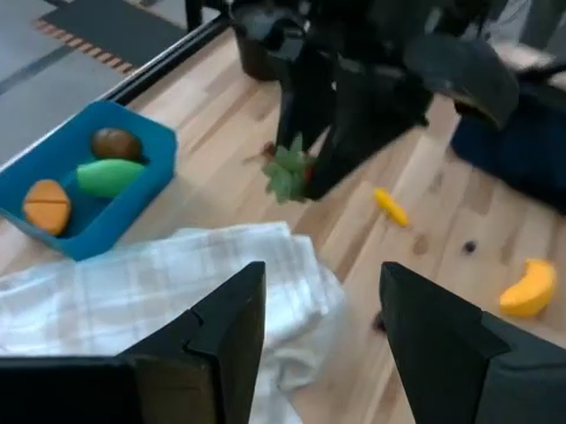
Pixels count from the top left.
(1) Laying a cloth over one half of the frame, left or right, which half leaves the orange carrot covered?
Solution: Left.
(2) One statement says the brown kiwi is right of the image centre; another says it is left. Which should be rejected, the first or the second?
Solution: The first.
